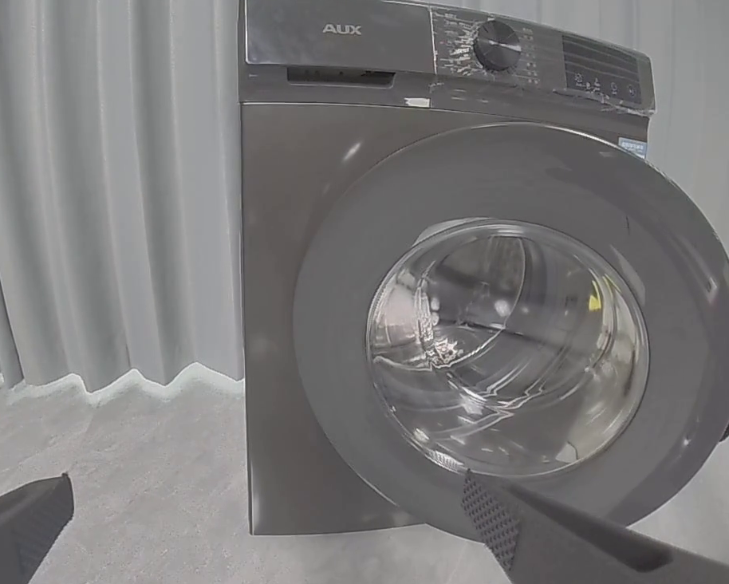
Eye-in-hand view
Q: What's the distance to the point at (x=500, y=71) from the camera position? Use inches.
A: 18 inches.
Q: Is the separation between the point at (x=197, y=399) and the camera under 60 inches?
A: Yep.
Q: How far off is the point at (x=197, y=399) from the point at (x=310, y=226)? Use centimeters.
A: 78 centimeters.
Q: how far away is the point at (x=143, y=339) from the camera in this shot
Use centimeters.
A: 100 centimeters.
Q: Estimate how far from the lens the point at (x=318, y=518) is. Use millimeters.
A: 686 millimeters.
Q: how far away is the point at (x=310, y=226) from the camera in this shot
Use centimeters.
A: 49 centimeters.
